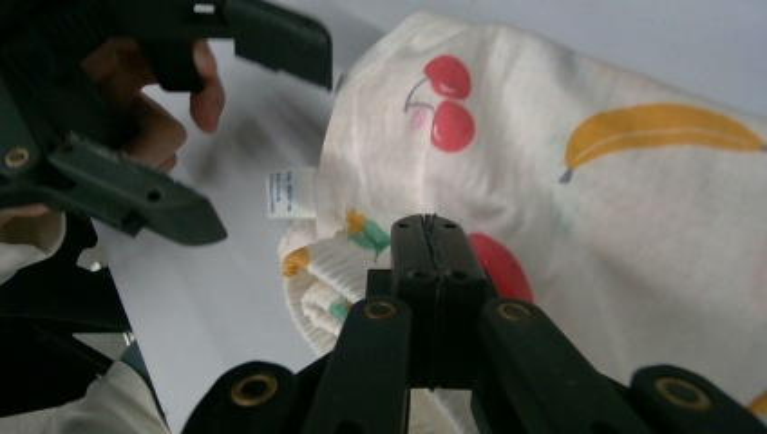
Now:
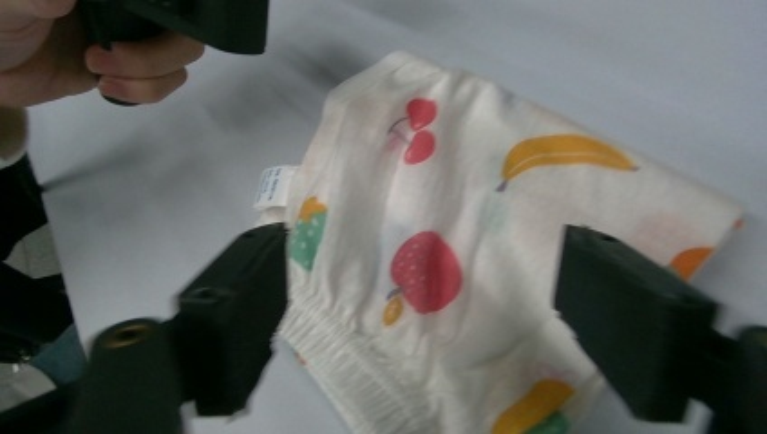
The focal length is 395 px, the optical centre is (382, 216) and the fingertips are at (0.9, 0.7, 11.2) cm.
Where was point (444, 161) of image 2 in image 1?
[487, 147]
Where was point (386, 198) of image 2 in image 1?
[422, 198]
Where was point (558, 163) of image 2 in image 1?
[645, 146]
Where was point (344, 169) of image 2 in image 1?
[368, 169]
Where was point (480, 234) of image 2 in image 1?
[548, 241]
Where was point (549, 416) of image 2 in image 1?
out of view
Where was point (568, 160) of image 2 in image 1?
[661, 140]
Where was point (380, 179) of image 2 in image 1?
[411, 174]
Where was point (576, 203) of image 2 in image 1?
[674, 201]
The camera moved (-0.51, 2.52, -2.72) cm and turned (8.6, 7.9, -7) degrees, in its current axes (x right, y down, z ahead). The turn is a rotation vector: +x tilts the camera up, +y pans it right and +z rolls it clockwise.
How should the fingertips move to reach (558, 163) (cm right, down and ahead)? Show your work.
Match in image 1: (645, 146)
Lens distortion: small
Corrected for the turn = (645, 146) rotated by (-8.6, -7.9, 7) degrees = (573, 235)
Shift in y = 235 - 163 = 72 px
Pixels from centre = 235 - 216 = 19 px
Depth = (focal length · move down - pixels from centre · move ahead) / shift = (395 · 2.52 - 19 · (-2.72)) / 72 = (995.4 - (-51.68)) / 72 = 1047.08 / 72 = 14.5 cm
Right of the camera = (x - centre x) · depth / focal length = (558 - 382) · 14.5 / 395 = 6.5 cm
Down from the camera = (y - centre y) · depth / focal length = (163 - 216) · 14.5 / 395 = -1.9 cm
Offset = (right, down, depth) - fingertips = (6.5, -1.9, 14.5) - (0.9, 0.7, 11.2) = (5.6, -2.6, 3.3) cm
Between the fingers? no
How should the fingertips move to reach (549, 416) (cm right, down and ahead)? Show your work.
Match in image 1: out of view, so can't triangulate
Estimated depth ≈ 11.9 cm
Right of the camera = (x - centre x) · depth / focal length = (549 - 382) · 11.9 / 395 = 5.0 cm
Down from the camera = (y - centre y) · depth / focal length = (416 - 216) · 11.9 / 395 = 6.0 cm
Offset = (right, down, depth) - fingertips = (5.0, 6.0, 11.9) - (0.9, 0.7, 11.2) = (4.1, 5.3, 0.7) cm
Between the fingers? no
